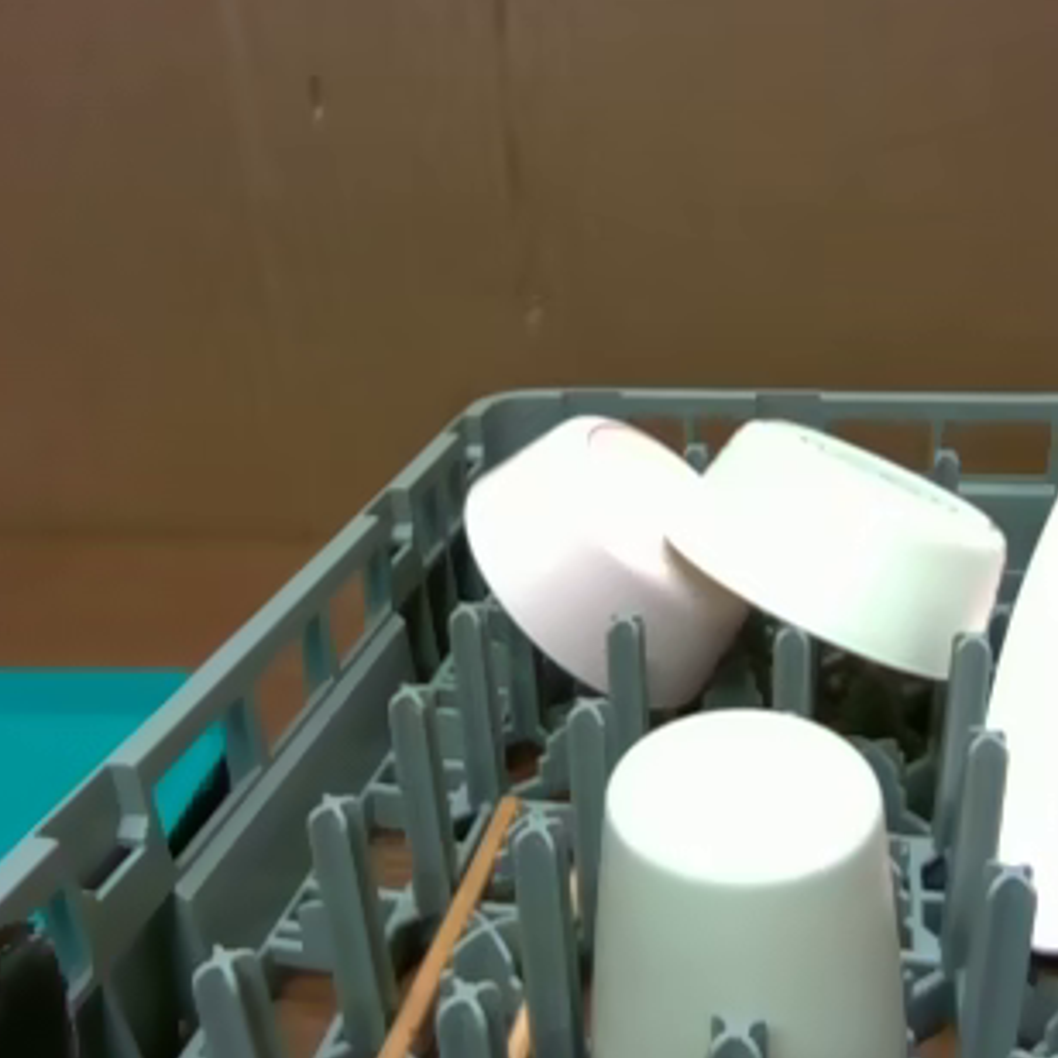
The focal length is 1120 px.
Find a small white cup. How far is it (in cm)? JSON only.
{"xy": [747, 898], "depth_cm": 20.2}
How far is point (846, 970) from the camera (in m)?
0.210
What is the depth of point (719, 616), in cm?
38.2
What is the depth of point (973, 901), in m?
0.290
